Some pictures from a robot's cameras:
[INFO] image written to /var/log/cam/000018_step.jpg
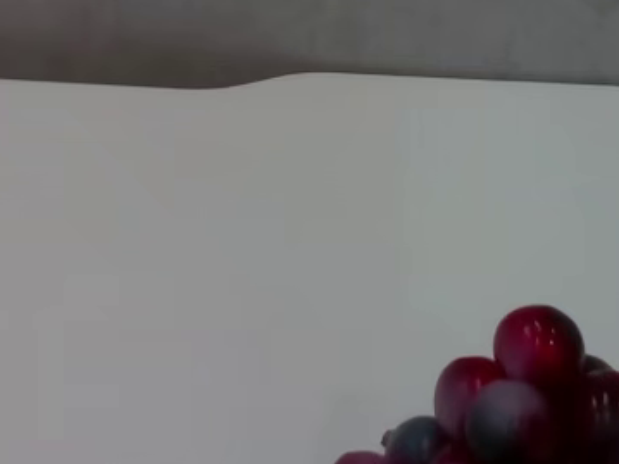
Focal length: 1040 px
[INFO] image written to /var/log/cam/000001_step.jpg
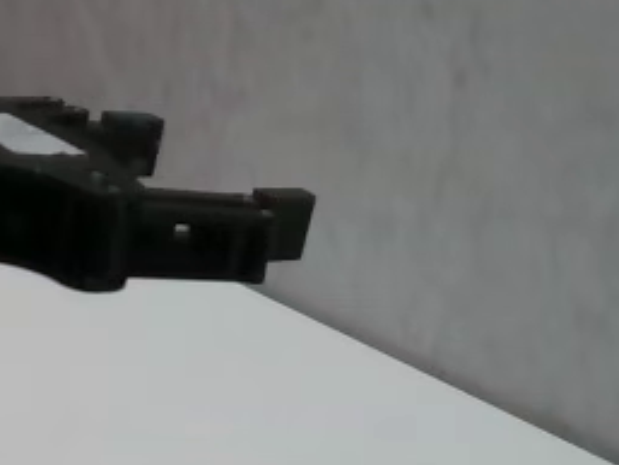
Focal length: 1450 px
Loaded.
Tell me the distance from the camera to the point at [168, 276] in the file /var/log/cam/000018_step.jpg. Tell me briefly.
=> 38.0 cm.
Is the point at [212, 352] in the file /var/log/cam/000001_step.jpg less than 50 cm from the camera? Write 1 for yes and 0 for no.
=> 0
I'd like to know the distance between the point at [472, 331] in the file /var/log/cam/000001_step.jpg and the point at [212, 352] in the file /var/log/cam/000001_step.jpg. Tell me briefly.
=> About 13.7 cm, straight-line.
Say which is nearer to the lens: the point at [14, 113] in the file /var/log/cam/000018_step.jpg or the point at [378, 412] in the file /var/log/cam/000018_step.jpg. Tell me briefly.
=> The point at [378, 412] in the file /var/log/cam/000018_step.jpg, I think.
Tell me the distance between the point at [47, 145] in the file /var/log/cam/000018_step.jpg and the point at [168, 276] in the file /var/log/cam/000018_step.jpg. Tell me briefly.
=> 11.2 cm or so.
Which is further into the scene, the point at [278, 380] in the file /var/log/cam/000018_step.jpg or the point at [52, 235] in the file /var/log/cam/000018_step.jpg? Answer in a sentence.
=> The point at [52, 235] in the file /var/log/cam/000018_step.jpg is deeper.
